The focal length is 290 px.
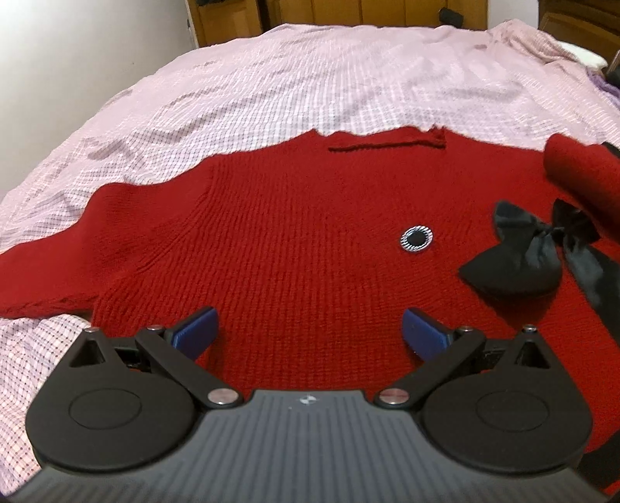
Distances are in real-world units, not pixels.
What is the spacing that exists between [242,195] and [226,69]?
1.946 ft

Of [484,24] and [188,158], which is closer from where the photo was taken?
[188,158]

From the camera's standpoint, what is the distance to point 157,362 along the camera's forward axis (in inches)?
2.82

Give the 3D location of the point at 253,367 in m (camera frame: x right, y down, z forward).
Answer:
(-0.031, 0.067, 0.146)

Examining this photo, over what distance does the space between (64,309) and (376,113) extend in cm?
40.1

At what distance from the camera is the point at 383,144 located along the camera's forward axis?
28.3cm

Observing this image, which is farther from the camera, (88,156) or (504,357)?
(88,156)

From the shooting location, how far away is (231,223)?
0.752 ft

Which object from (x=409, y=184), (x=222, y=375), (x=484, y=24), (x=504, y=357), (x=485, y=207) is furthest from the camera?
(x=484, y=24)

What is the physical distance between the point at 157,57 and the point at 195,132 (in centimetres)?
279.7

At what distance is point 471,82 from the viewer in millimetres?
408

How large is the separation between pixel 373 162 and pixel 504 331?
0.191 meters

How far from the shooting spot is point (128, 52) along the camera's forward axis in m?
1.741

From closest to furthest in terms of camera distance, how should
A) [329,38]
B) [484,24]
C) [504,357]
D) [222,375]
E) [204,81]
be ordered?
[504,357]
[222,375]
[204,81]
[329,38]
[484,24]

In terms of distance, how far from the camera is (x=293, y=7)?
2.099 meters

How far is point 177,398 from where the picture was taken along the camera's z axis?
0.184 ft

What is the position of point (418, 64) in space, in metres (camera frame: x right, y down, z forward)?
(0.215, -0.357, 0.467)

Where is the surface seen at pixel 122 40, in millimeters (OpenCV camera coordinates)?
(-1602, -1743, 1622)

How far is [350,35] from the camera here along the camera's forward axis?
0.848 meters

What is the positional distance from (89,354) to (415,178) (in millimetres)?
257

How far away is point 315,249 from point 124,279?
0.145 m

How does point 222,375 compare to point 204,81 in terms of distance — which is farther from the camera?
point 204,81

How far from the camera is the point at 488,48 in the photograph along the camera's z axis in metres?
0.747
